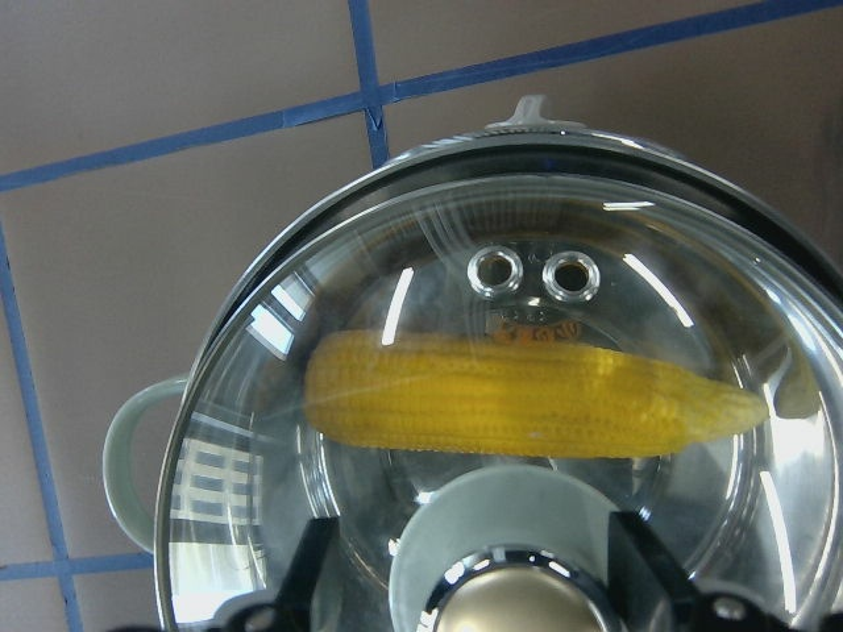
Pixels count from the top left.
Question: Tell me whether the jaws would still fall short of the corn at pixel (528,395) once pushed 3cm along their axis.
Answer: Yes

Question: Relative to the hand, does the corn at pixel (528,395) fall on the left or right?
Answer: Right

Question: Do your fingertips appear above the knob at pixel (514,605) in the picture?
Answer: Yes

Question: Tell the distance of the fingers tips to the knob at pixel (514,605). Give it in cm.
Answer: About 2.6cm

